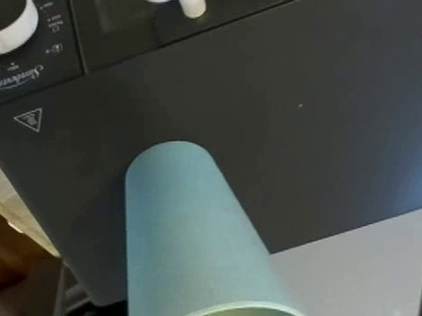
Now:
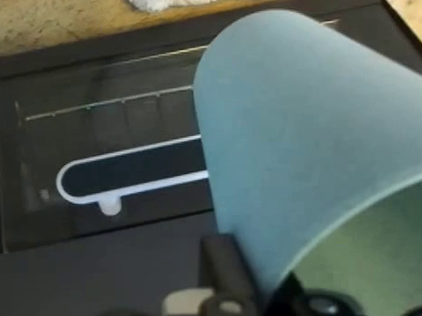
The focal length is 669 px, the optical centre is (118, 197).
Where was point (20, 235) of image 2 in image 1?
[101, 53]
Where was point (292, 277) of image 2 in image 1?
on the gripper
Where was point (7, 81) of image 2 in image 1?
out of view
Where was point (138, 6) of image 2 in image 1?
out of view
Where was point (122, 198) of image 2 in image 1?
out of view
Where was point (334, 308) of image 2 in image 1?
on the gripper
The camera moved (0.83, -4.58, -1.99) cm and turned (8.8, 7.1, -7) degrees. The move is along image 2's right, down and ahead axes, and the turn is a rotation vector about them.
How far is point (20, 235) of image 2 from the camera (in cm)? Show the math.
Match in image 1: (101, 53)
Lens distortion: small
Without the rotation = (101, 53) rotated by (-8.8, -7.1, 7) degrees = (30, 151)
Parallax in y = 151 - 235 = -84 px
Pixels from centre = 151 - 197 = -46 px
Depth = (focal length × move down - pixels from centre × move ahead) / parallax = (669 × (-4.58) - (-46) × (-1.99)) / (-84) = (-3064.02 - 91.54) / (-84) = -3155.56 / (-84) = 37.6 cm
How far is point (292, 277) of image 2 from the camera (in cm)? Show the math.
Match in image 1: it moves with the camera, so can't triangulate
Depth by eye ≈ 14.1 cm
